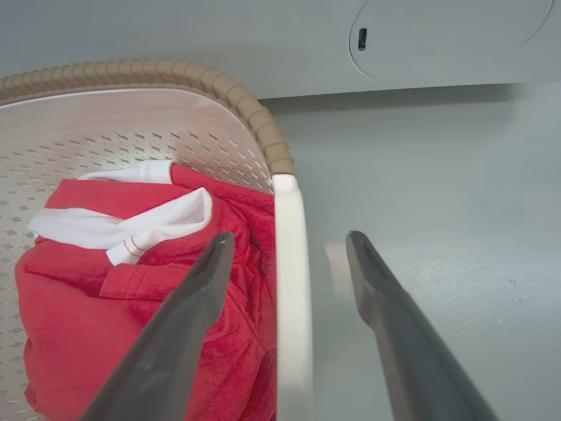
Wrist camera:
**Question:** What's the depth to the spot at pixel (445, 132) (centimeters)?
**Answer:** 24.4 centimeters.

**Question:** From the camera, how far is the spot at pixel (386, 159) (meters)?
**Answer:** It's about 0.244 meters away.

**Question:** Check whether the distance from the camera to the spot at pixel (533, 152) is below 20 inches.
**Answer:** yes

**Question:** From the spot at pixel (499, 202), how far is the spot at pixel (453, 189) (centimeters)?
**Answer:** Estimated: 3.5 centimeters.

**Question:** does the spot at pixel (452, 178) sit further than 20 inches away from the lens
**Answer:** no

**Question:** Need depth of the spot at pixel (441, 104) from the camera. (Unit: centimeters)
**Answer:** Roughly 25.1 centimeters from the viewpoint.

